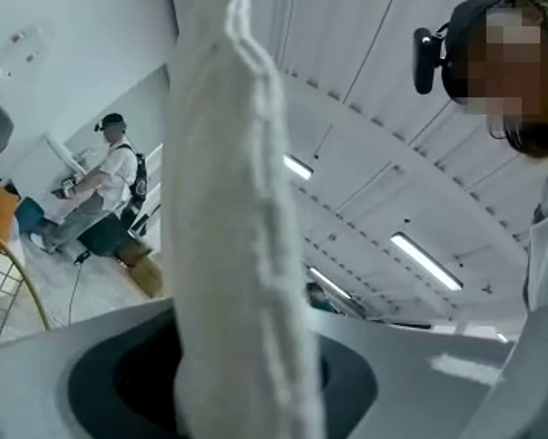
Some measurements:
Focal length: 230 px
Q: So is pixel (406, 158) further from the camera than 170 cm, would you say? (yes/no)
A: yes
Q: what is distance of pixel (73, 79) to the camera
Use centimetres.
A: 140.9 cm
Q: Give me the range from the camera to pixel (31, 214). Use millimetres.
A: 1277 mm
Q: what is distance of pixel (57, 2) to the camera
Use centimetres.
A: 81.3 cm
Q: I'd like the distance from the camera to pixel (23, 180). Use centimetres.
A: 137.4 cm
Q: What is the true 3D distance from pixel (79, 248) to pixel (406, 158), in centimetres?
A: 386.0 cm
